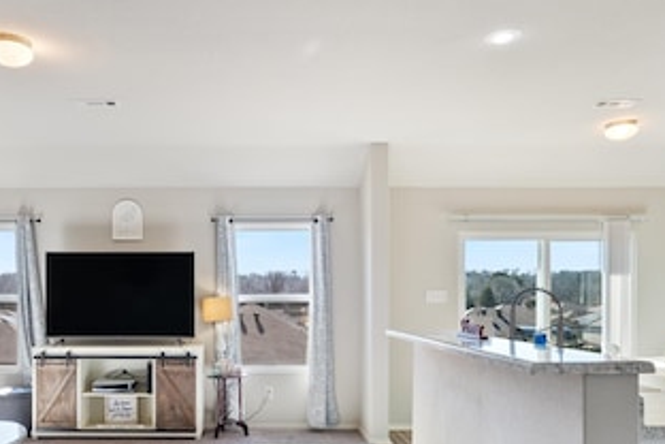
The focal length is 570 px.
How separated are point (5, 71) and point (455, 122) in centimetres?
326

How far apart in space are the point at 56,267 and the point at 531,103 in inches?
169

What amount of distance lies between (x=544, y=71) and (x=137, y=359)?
12.9 ft

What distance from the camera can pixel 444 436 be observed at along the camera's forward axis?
119 inches

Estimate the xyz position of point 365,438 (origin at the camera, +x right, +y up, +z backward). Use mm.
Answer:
(281, -1984, -5045)

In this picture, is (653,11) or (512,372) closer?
(512,372)

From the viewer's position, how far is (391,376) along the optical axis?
559cm

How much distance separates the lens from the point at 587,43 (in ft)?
11.4

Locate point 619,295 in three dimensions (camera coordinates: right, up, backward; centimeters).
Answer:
(277, -78, -604)

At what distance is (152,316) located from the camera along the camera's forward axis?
5.23m

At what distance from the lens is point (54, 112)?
13.7 ft

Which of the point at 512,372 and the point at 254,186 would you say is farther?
the point at 254,186

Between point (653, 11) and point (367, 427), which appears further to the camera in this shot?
point (367, 427)

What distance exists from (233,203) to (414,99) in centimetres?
220

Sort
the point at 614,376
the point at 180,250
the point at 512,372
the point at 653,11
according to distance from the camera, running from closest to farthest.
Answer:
the point at 614,376 → the point at 512,372 → the point at 653,11 → the point at 180,250

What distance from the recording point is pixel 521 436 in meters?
2.21

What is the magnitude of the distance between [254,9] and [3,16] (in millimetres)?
1225

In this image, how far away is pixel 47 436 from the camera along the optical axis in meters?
4.63

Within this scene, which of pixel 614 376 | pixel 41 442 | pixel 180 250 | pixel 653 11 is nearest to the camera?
pixel 614 376

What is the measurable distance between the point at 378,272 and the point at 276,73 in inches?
83.2

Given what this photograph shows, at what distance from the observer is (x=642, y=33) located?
338cm

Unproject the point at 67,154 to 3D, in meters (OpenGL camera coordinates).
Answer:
(-2.52, 0.62, -5.19)

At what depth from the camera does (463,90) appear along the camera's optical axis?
162 inches
